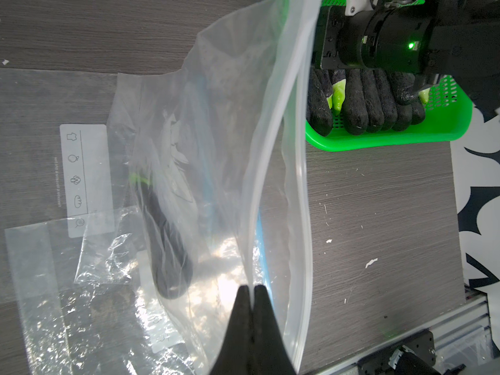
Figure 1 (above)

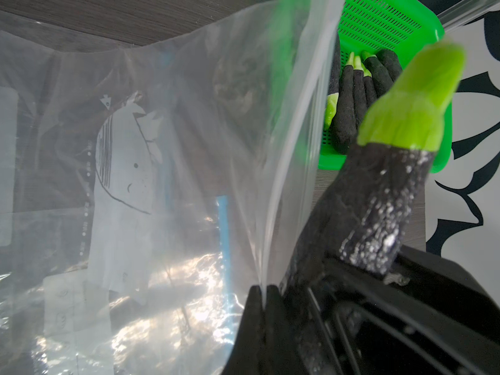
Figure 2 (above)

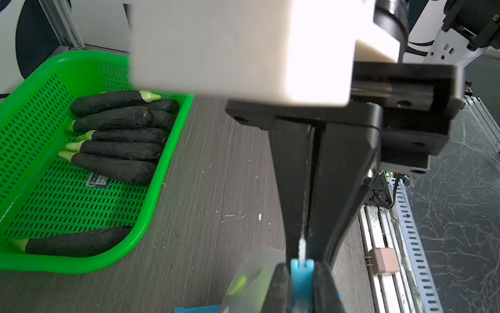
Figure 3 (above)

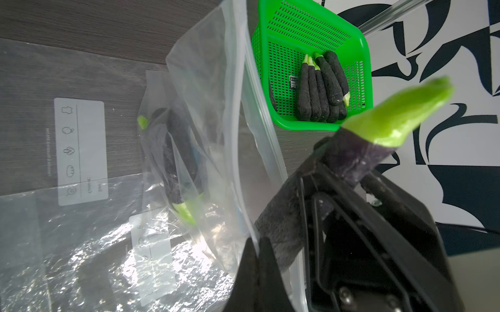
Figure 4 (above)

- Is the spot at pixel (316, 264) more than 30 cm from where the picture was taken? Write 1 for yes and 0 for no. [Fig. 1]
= 1
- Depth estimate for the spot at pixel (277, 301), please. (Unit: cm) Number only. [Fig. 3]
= 7.6
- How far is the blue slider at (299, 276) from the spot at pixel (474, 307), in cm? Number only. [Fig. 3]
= 57.6
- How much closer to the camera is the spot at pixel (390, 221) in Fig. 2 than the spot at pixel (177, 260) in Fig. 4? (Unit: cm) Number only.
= 24.4
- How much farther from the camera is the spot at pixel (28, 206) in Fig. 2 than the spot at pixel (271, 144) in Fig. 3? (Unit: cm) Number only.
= 10.0
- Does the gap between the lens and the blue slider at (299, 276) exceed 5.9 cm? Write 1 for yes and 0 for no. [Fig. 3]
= 1
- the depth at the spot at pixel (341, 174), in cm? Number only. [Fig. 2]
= 7.3
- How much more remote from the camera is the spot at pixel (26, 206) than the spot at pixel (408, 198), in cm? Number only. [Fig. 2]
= 14.9
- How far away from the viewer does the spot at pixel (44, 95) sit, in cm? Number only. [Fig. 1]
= 26.1
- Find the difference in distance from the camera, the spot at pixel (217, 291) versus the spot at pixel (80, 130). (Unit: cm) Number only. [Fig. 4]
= 9.0
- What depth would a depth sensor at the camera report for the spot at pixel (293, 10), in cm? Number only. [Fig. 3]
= 3.3
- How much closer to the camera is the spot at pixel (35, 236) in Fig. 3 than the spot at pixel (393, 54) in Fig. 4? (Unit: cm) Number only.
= 13.6
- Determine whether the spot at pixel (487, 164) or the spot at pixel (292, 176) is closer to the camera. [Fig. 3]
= spot at pixel (292, 176)
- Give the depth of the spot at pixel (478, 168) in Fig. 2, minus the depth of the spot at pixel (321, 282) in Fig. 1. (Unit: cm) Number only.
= 6.1
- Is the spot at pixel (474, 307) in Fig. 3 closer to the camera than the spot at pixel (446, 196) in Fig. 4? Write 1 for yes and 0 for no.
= 1
